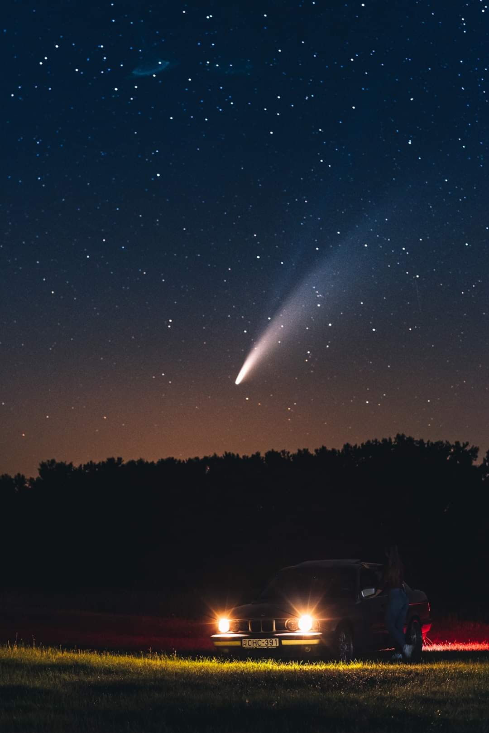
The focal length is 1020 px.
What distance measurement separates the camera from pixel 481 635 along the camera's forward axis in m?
23.4

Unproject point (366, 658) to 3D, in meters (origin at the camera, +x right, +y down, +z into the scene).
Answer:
(1.94, 4.61, 16.12)

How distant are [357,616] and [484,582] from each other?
4069 centimetres

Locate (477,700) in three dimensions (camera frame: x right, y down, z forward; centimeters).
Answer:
(230, 328, 1004)

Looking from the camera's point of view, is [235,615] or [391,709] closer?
[391,709]

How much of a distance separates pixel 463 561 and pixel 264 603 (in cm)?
4057

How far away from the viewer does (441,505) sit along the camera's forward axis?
191 ft

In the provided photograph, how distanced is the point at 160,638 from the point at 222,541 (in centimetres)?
3690

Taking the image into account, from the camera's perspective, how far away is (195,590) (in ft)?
154

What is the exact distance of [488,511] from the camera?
195 feet

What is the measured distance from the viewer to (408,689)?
10656 millimetres

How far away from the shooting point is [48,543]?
62125 millimetres

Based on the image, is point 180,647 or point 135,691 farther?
point 180,647

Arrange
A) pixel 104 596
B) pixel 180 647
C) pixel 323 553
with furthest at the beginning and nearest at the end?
pixel 323 553 → pixel 104 596 → pixel 180 647

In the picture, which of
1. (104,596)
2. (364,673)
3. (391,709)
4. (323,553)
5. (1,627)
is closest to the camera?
(391,709)

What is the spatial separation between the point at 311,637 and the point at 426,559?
40.1m

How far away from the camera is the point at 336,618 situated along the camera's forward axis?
14.7 metres

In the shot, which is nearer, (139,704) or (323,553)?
(139,704)

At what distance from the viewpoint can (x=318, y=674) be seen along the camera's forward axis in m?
12.1

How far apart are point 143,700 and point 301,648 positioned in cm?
509

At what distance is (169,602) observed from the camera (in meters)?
36.5

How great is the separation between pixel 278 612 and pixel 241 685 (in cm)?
414

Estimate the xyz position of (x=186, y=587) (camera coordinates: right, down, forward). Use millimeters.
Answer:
(-3077, 11791, 54375)
